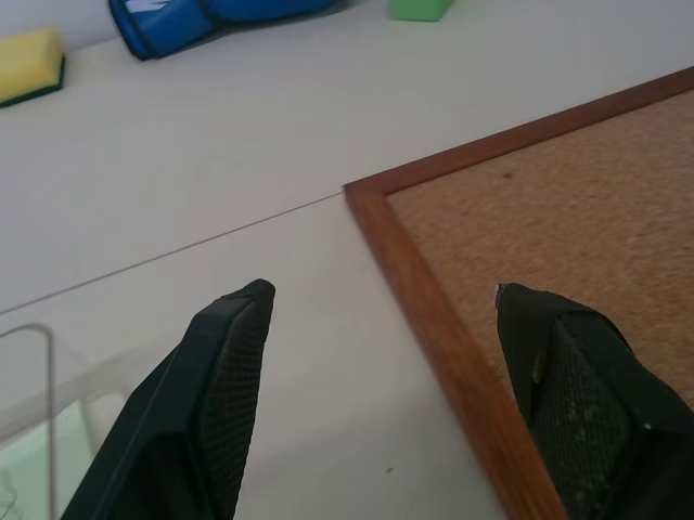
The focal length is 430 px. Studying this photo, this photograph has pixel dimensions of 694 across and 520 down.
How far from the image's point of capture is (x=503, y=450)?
14.0cm

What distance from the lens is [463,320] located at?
0.579ft

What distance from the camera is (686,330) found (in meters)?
0.157

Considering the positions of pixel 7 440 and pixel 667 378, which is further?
pixel 7 440

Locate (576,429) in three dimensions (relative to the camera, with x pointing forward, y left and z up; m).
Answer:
(0.068, -0.037, -0.027)

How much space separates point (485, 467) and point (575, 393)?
0.086m

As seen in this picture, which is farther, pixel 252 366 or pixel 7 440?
pixel 7 440

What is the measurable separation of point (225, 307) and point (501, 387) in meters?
0.113

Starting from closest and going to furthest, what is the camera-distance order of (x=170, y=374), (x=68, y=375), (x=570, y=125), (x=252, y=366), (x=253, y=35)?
(x=170, y=374)
(x=252, y=366)
(x=68, y=375)
(x=570, y=125)
(x=253, y=35)

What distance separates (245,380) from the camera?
0.266 feet

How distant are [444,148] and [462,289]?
0.111 m

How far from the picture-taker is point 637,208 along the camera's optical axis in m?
0.199

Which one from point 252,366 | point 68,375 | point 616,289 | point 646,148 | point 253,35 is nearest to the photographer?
point 252,366

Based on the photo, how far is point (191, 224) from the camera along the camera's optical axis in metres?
0.255

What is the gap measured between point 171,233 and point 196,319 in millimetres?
195

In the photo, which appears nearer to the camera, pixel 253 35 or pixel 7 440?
pixel 7 440

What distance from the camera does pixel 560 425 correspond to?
0.073 metres

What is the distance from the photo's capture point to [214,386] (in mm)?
65

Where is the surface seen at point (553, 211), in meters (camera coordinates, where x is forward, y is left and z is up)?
(0.206, -0.100, 0.025)

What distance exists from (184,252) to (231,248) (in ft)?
0.093

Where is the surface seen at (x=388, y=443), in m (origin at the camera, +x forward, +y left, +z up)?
(0.153, -0.015, -0.065)

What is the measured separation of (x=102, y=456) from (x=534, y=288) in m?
0.167

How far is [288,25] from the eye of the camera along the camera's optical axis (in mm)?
434
